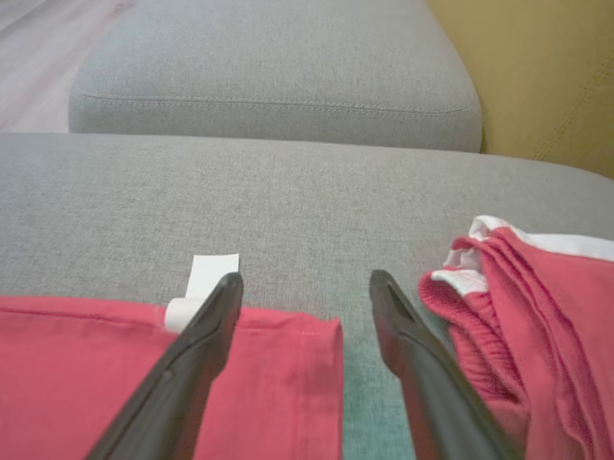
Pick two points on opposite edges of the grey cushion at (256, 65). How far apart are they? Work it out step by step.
Actual size ≈ 49.6 cm
Opposite edges: (88, 58), (468, 76)
Apparent size = √((468 − 88)² + (76 − 58)²) = 380 px
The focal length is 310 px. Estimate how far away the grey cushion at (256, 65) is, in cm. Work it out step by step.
Depth = focal length × actual size / apparent size = 310 × 49.6 / 380 = 40.5 cm
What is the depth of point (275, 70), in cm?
37.1
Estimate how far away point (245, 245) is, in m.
0.18
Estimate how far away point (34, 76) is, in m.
1.04
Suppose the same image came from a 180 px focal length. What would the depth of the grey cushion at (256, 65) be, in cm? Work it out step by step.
Depth = focal length × actual size / apparent size = 180 × 49.6 / 380 = 23.5 cm
